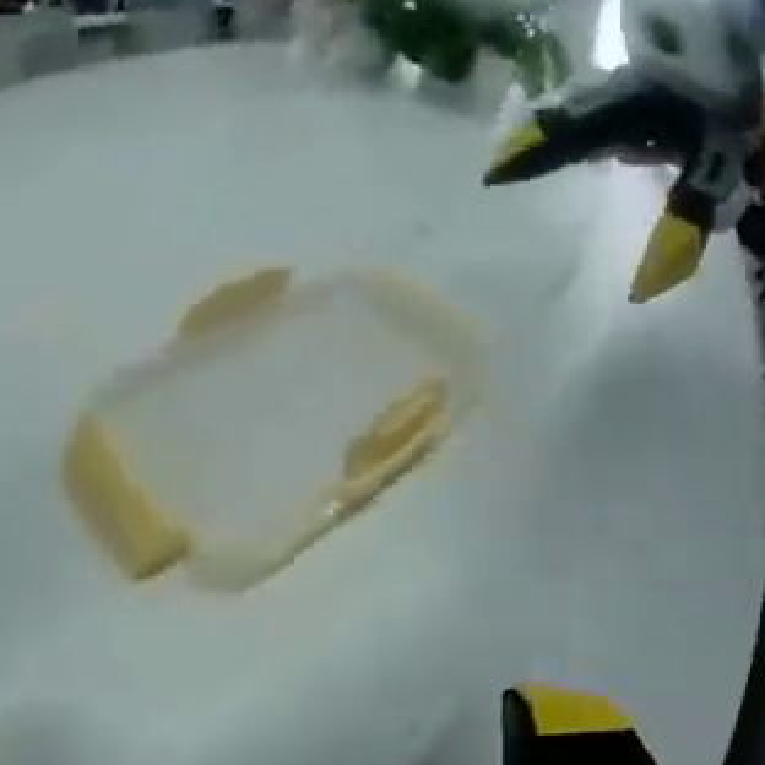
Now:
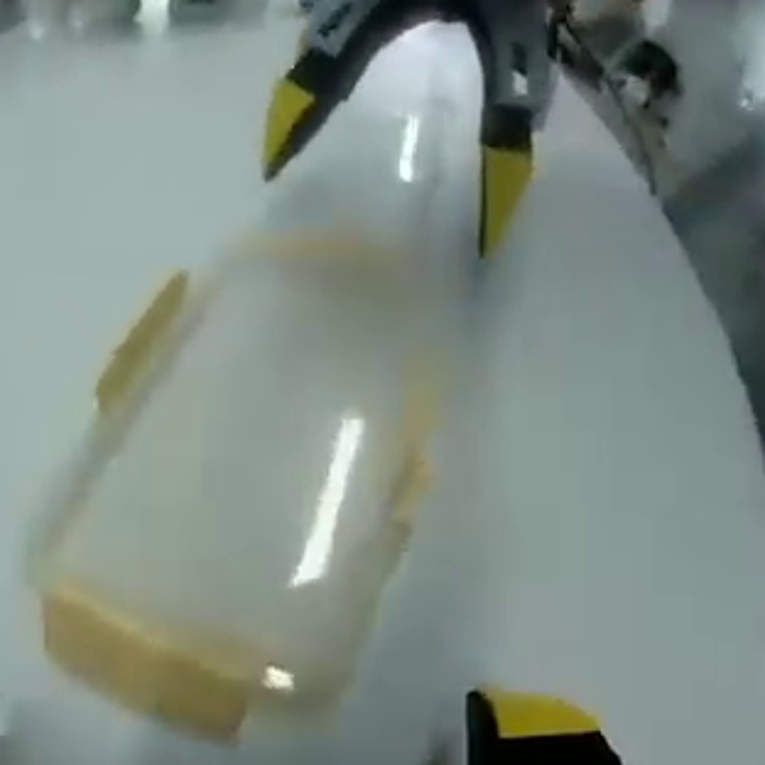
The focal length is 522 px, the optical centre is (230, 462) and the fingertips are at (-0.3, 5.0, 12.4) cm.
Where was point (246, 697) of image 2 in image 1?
[177, 551]
